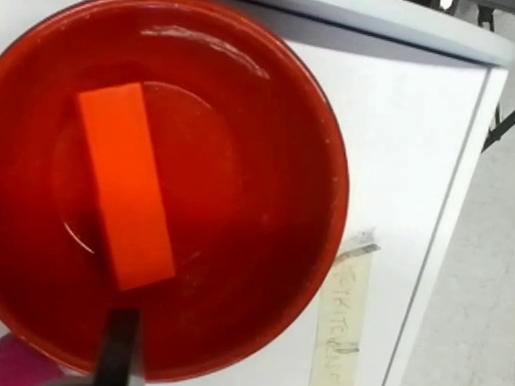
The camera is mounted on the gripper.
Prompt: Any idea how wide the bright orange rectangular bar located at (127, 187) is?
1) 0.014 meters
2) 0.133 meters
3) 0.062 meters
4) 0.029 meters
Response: 4) 0.029 meters

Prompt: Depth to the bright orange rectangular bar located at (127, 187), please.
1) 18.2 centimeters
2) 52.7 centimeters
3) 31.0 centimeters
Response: 3) 31.0 centimeters

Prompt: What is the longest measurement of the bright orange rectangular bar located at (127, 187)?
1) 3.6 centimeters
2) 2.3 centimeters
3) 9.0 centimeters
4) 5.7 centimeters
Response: 3) 9.0 centimeters

